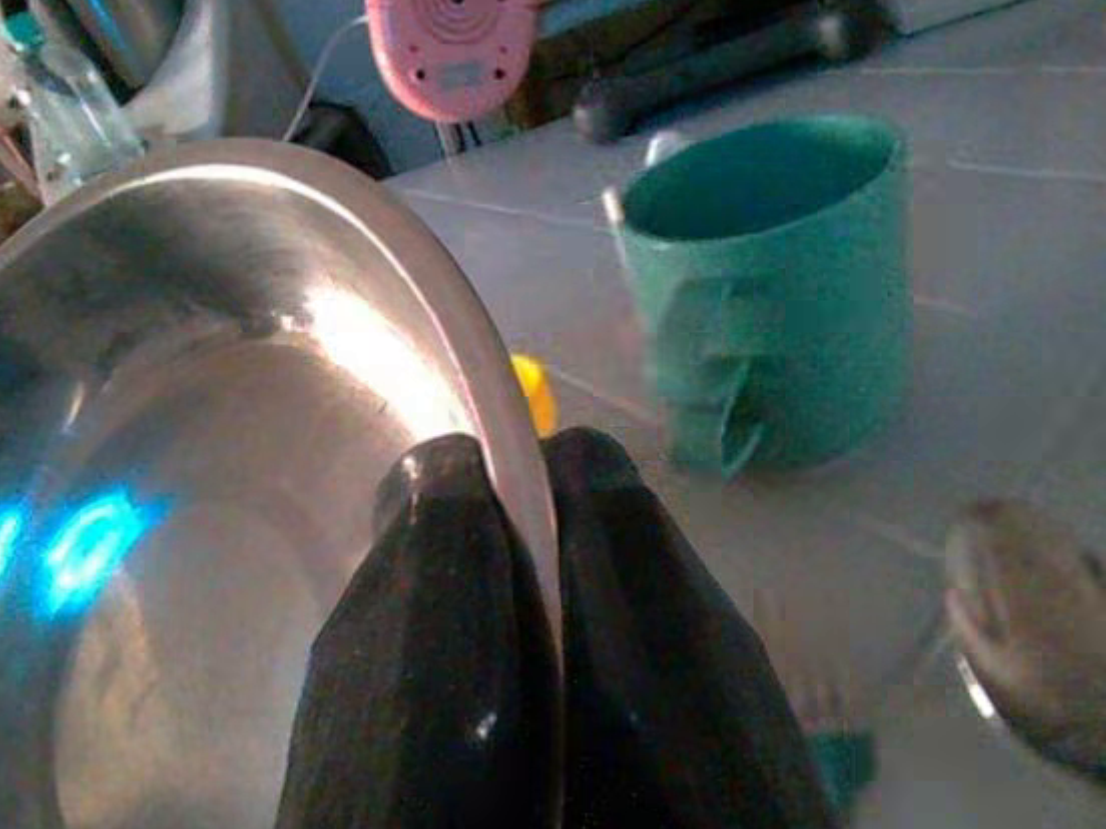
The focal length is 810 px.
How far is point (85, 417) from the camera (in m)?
0.168
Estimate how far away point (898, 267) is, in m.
0.219
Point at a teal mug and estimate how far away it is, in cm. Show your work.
Position in the image: (766, 309)
Opposite edges: (635, 312), (911, 276)
Span in pixels = √((911 - 635)² + (312 - 276)²) = 278 px
True span ≈ 7.6 cm
Distance = focal length × true span / span in pixels = 810 × 7.6 / 278 = 22.1 cm
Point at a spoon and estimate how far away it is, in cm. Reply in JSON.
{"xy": [1026, 631], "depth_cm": 18.6}
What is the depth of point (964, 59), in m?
0.468
